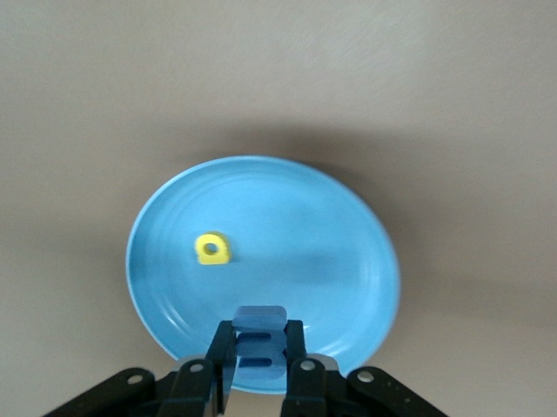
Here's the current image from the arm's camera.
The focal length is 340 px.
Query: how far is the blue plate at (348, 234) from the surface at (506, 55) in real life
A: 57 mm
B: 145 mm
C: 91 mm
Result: B
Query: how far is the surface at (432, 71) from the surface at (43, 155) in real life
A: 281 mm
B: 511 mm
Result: A
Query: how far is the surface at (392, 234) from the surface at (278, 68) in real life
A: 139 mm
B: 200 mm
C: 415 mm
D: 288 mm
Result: A
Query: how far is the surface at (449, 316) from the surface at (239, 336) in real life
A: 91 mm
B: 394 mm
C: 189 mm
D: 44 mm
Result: C
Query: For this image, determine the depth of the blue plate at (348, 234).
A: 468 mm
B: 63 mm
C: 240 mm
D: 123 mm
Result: C
